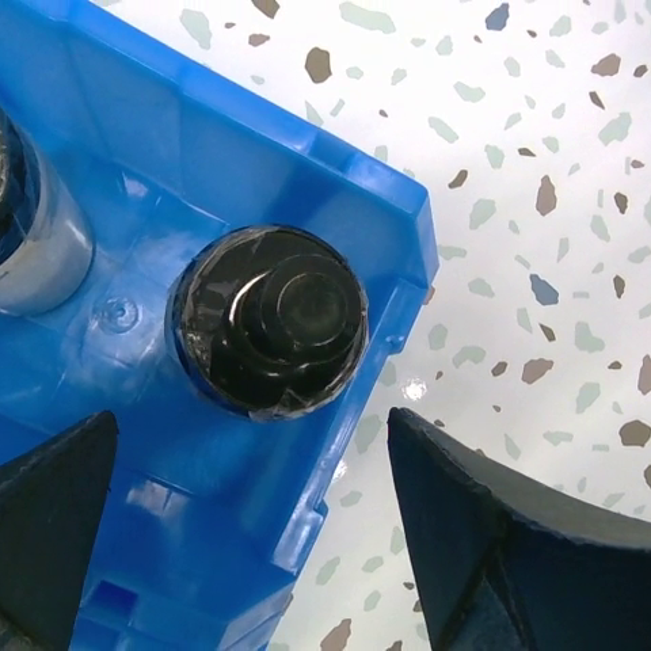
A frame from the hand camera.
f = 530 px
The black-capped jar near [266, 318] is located 36 millimeters from the end effector's fingertips.
